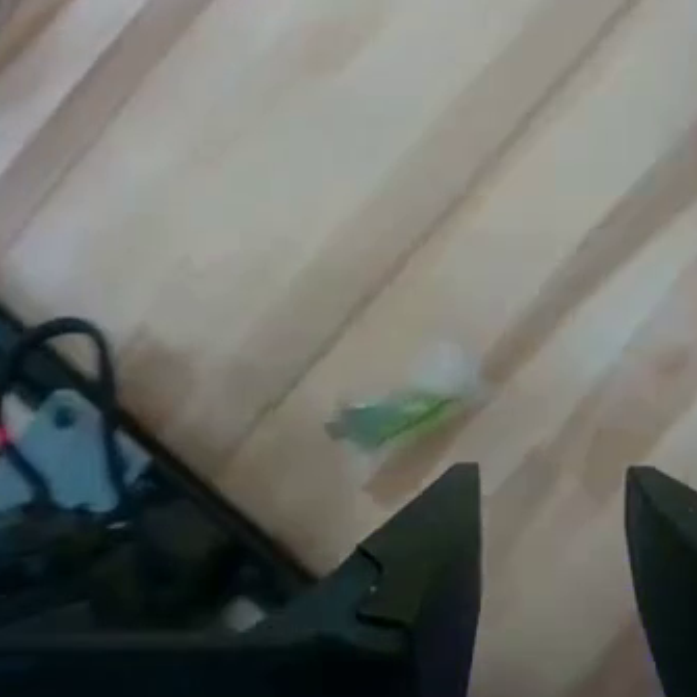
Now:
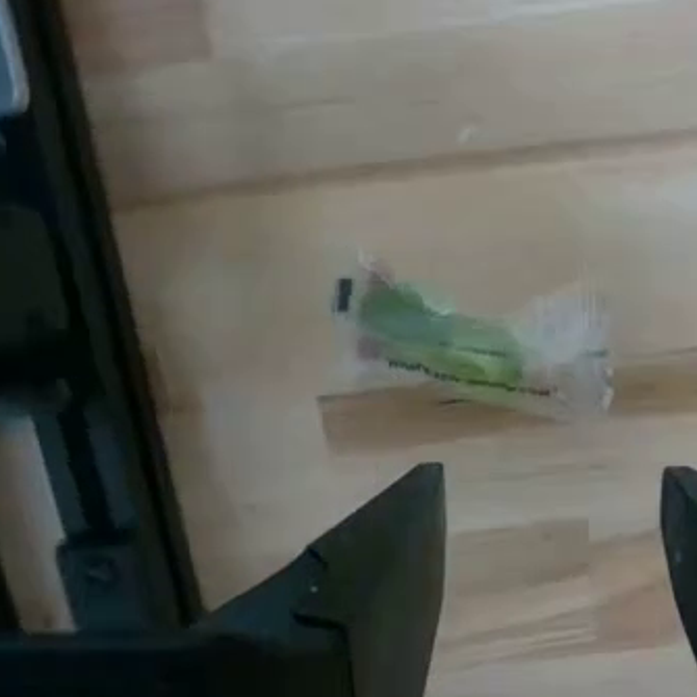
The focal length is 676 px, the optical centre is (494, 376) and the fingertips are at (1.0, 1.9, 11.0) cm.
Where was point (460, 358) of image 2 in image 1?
[406, 414]
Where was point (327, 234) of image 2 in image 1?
[313, 405]
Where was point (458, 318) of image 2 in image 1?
[391, 398]
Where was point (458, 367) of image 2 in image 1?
[407, 418]
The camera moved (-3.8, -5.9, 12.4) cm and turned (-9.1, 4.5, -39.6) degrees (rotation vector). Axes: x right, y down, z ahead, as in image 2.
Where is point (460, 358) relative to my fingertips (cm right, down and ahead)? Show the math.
In image 1: (406, 414)
Lens distortion: small
Without the rotation = (406, 414) rotated by (9.1, -4.5, 39.6) degrees = (386, 230)
Disparity in y = 230 - 358 = -128 px
Pixels from centre = 230 - 376 = -146 px
Depth = (focal length · move down - pixels from centre · move ahead) / disparity = (676 · (-5.9) - (-146) · 12.4) / (-128) = (-3988.4 - (-1810.4)) / (-128) = -2178 / (-128) = 17.0 cm
Right of the camera = (x - centre x) · depth / focal length = (460 - 494) · 17.0 / 676 = -0.9 cm
Down from the camera = (y - centre y) · depth / focal length = (358 - 376) · 17.0 / 676 = -0.5 cm
Offset = (right, down, depth) - fingertips = (-0.9, -0.5, 17.0) - (1.0, 1.9, 11.0) = (-1.9, -2.4, 6.0) cm
Between the fingers? no
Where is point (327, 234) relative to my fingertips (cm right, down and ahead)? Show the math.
In image 1: (313, 405)
Lens distortion: small
Without the rotation = (313, 405) rotated by (9.1, -4.5, 39.6) degrees = (316, 159)
Disparity in y = 159 - 234 = -75 px
Pixels from centre = 159 - 376 = -217 px
Depth = (focal length · move down - pixels from centre · move ahead) / disparity = (676 · (-5.9) - (-217) · 12.4) / (-75) = (-3988.4 - (-2690.8)) / (-75) = -1297.6 / (-75) = 17.3 cm
Right of the camera = (x - centre x) · depth / focal length = (327 - 494) · 17.3 / 676 = -4.3 cm
Down from the camera = (y - centre y) · depth / focal length = (234 - 376) · 17.3 / 676 = -3.6 cm
Offset = (right, down, depth) - fingertips = (-4.3, -3.6, 17.3) - (1.0, 1.9, 11.0) = (-5.3, -5.5, 6.3) cm
Between the fingers? no
